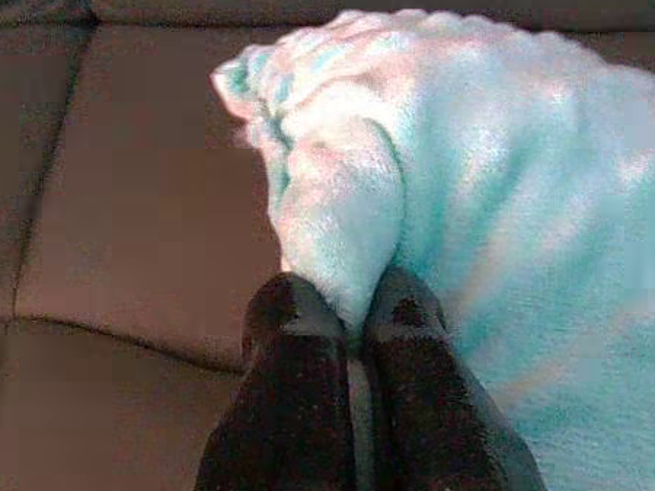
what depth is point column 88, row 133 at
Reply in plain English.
Close to 15.9 inches.
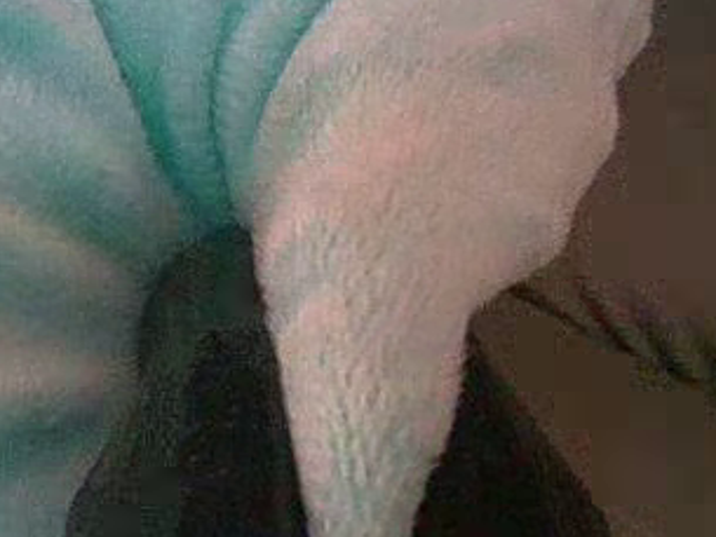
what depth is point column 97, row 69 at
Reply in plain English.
Close to 3.8 inches.
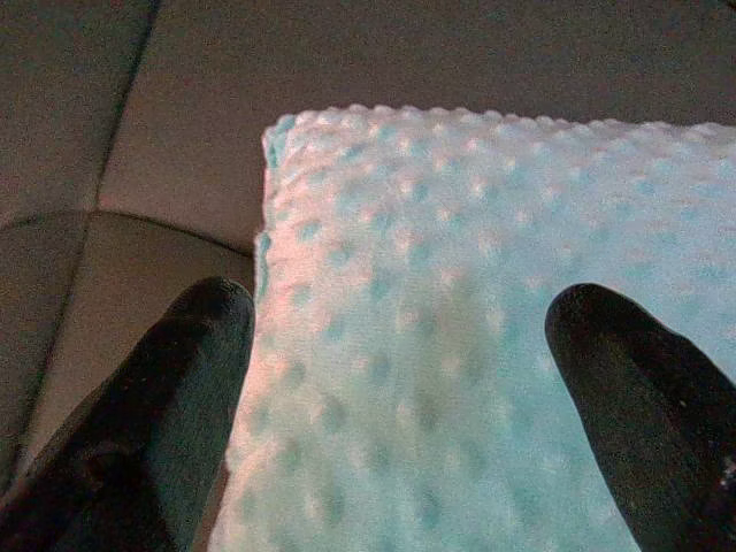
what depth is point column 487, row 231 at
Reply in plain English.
Close to 6.4 inches.
